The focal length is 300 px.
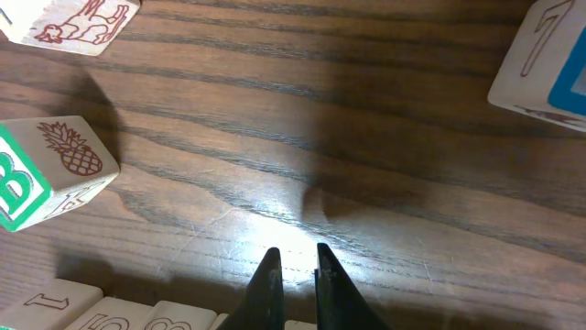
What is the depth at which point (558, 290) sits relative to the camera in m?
0.099

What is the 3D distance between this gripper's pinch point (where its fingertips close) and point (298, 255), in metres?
0.022

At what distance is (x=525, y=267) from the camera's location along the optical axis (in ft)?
0.326

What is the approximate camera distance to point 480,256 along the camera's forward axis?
4.01 inches

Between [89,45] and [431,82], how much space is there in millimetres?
122

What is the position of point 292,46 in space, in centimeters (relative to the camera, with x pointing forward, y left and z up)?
(10.1, -0.1, 4.0)

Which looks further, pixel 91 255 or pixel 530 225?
pixel 91 255

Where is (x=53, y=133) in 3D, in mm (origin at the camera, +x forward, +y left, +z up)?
(109, 88, 11)

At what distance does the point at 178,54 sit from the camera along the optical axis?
0.110 m

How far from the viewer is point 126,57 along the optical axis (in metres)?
0.115

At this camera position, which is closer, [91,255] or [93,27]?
[93,27]

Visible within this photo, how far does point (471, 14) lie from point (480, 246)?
7.5 centimetres

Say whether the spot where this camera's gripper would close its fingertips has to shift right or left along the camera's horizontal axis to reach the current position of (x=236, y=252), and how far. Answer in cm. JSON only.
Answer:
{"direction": "left", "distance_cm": 2.2}

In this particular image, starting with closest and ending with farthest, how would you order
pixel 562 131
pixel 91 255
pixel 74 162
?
pixel 562 131 < pixel 74 162 < pixel 91 255

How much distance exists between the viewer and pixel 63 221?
0.140m

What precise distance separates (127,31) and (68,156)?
5.2 cm

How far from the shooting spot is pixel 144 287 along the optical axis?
13.8 centimetres

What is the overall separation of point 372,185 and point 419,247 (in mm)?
28

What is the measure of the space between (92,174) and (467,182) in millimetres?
135

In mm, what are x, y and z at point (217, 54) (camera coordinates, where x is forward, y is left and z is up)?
(107, 26, 39)

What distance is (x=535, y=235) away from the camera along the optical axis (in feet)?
0.317

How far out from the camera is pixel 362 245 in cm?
11.0

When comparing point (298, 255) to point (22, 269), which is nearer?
point (298, 255)

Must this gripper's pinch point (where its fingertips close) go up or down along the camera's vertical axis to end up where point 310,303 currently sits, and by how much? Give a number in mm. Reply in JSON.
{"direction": "down", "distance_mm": 22}

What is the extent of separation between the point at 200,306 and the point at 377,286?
0.078 meters

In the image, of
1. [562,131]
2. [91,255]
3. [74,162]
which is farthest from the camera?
[91,255]

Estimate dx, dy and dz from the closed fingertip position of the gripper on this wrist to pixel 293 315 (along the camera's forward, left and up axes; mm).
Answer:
(28, -2, -28)
